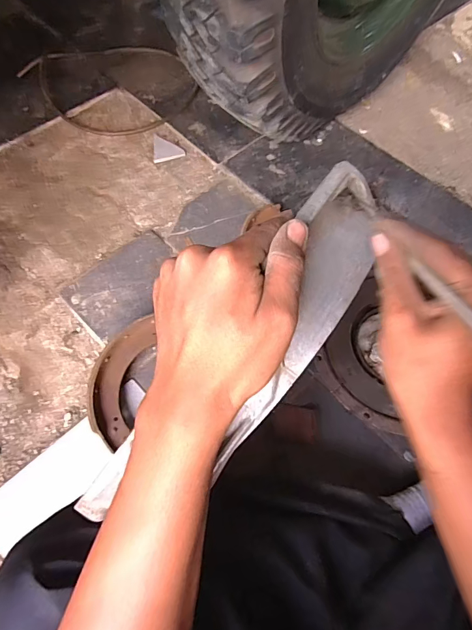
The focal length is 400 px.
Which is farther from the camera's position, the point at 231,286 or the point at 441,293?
the point at 441,293

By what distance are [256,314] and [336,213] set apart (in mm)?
133

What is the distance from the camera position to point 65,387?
0.611 meters

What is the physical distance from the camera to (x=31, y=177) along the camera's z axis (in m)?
0.778

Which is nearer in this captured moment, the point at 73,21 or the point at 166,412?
the point at 166,412

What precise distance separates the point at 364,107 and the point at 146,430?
0.943m

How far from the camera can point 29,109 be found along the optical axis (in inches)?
33.46

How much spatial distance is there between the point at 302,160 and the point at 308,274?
2.068 ft

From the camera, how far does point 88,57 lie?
934mm

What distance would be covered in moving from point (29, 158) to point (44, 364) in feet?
1.418

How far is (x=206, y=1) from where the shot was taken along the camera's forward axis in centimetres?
48.3

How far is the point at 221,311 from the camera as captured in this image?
0.710 ft

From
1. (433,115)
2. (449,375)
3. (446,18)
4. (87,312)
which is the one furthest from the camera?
(446,18)

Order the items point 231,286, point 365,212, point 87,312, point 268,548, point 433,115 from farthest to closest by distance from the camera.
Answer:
point 433,115, point 87,312, point 268,548, point 365,212, point 231,286

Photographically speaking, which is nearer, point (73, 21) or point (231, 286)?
point (231, 286)

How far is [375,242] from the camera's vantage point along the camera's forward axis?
0.917 ft

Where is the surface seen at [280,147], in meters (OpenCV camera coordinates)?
(0.094, -0.352, 0.835)

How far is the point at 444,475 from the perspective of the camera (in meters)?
0.264

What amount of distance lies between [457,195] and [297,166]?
1.082 feet

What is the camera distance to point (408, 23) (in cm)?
82.0

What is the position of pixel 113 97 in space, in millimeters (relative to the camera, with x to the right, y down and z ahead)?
(-271, -482, 879)

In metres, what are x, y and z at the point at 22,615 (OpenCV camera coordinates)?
(-0.145, 0.204, 0.270)

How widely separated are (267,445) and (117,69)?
89.8 centimetres
